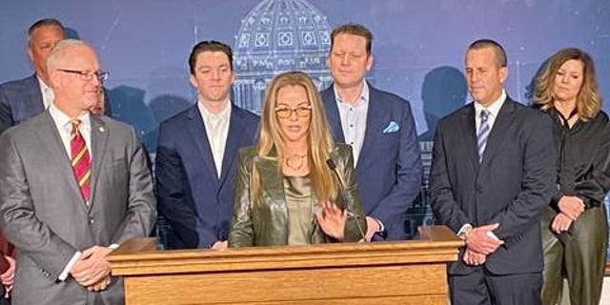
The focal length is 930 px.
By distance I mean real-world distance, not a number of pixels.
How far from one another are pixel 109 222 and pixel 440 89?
2.21m

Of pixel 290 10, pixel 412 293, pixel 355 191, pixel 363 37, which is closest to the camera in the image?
pixel 412 293

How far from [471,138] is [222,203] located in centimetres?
114

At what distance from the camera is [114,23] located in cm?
495

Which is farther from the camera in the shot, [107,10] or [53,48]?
[107,10]

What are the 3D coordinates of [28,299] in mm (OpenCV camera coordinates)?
(-987, 525, 3311)

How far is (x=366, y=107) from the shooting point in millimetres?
4273

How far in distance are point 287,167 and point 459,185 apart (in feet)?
3.54

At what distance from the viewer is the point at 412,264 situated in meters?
2.62

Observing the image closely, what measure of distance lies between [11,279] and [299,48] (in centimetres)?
195

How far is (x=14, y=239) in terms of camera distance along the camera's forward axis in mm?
3260

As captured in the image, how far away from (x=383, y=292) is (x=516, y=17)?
2.72 meters

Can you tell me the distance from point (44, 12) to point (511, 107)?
8.26 feet

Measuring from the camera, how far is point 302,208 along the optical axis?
328 centimetres

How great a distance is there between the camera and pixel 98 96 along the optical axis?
3.47 metres

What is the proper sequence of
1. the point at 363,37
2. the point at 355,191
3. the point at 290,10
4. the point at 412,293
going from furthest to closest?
1. the point at 290,10
2. the point at 363,37
3. the point at 355,191
4. the point at 412,293

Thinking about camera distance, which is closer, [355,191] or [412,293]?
[412,293]

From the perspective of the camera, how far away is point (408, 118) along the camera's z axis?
13.9 feet

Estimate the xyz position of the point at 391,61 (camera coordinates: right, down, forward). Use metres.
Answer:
(0.46, -0.48, 4.95)

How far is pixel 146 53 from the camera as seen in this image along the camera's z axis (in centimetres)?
495

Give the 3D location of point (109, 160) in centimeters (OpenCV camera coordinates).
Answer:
(-72, 3, 339)

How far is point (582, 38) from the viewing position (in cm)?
495
